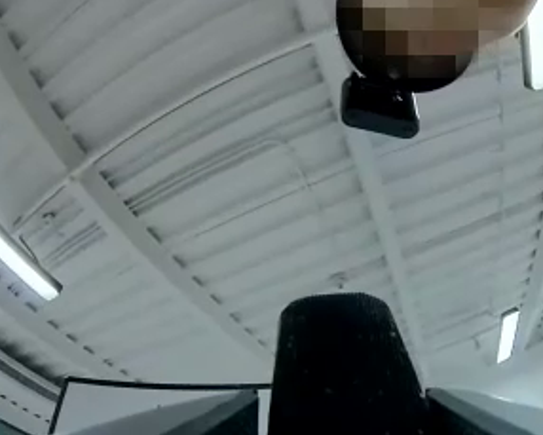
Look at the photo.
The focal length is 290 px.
need distance the spot at <219, 92> to the spot at <468, 245>
[m] Digits only.
2.30
Can you tell how much farther the camera is from the spot at <397, 308> than from the spot at <139, 242>? [m] Digits only.
0.70
Tell which is farther away: the spot at <329, 234> or the spot at <219, 92>.
spot at <329, 234>
From where the camera is, is the spot at <468, 245> the more distant one compared to the spot at <133, 114>? Return a boolean.
true
Camera distance of the spot at <519, 253>? [m] Digits only.
2.21
how far is the spot at <329, 234> from the spot at <133, 114> in real life
[m] Digits only.
1.48
What is the true 3D distance from the spot at <519, 253> to the spot at <397, 308>? [m] Digits only.
1.43
